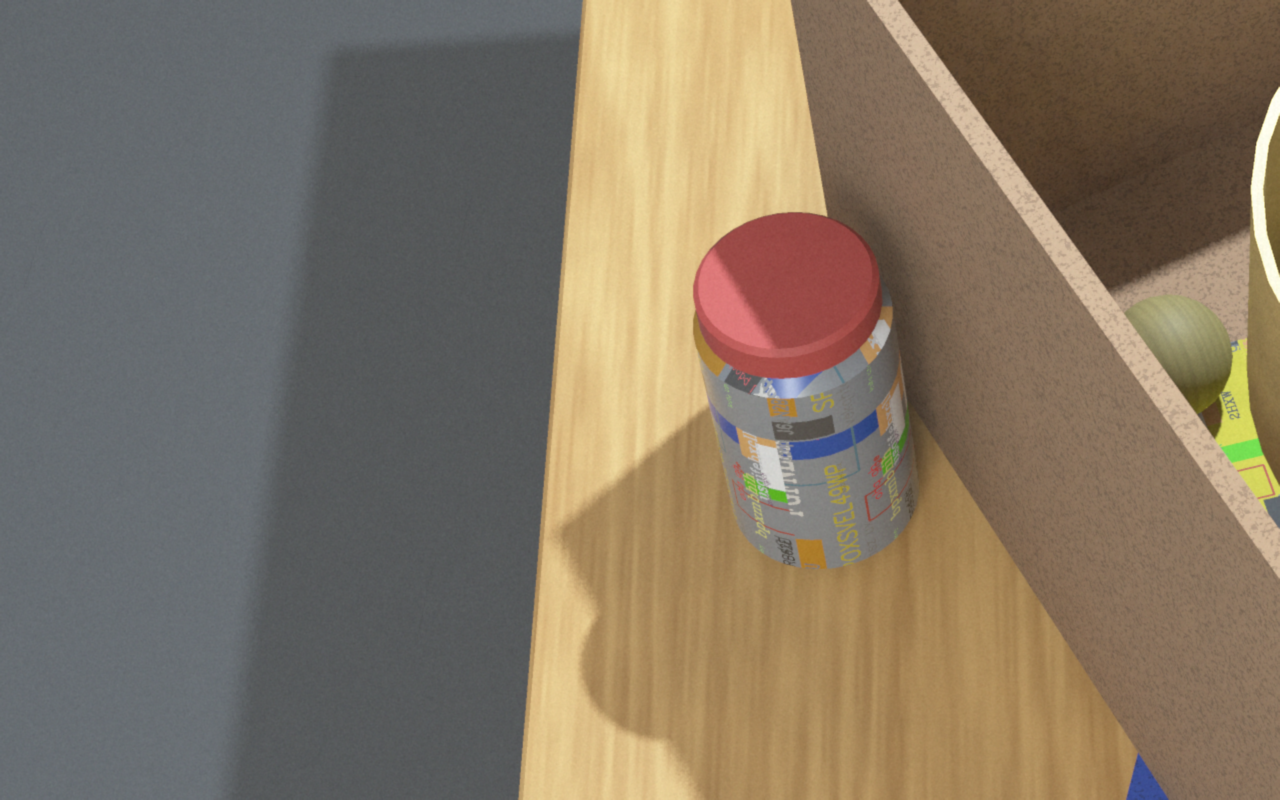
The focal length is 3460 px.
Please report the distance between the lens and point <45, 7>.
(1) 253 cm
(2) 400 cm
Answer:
1
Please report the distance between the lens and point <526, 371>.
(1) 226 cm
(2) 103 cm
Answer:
1
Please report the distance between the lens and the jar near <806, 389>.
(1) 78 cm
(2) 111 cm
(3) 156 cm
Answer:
2
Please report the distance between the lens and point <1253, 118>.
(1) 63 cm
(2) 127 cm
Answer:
2
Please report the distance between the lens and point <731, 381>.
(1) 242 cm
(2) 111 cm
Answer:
2
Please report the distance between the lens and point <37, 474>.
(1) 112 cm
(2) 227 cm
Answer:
2
